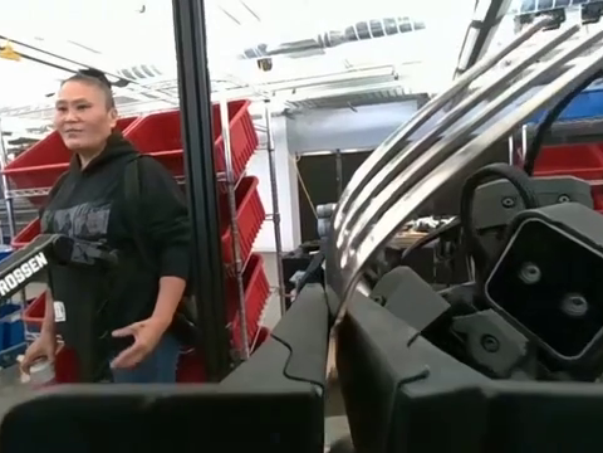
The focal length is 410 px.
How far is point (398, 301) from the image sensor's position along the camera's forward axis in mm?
163

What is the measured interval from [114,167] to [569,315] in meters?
1.186

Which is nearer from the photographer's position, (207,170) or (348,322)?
(348,322)

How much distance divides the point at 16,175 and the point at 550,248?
85.60 inches

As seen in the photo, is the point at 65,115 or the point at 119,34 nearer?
the point at 65,115

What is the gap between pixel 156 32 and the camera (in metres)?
3.115

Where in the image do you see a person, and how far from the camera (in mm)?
(114, 227), 1071 mm

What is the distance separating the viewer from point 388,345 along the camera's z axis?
7.0 cm

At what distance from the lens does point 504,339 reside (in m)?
0.159

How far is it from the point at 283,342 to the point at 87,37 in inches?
142.11

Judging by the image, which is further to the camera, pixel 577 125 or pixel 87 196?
pixel 577 125

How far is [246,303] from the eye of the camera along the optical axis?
160.9 centimetres

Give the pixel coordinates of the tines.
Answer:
[455, 113]

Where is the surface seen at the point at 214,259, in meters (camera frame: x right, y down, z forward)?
(-0.123, 0.047, 0.565)

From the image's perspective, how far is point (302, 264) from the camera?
8.979 feet

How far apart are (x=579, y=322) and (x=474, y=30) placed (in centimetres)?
346.6

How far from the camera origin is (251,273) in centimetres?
171.9

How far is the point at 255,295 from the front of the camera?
1.749 m

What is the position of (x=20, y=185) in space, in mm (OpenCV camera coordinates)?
(-1295, -188, 1819)
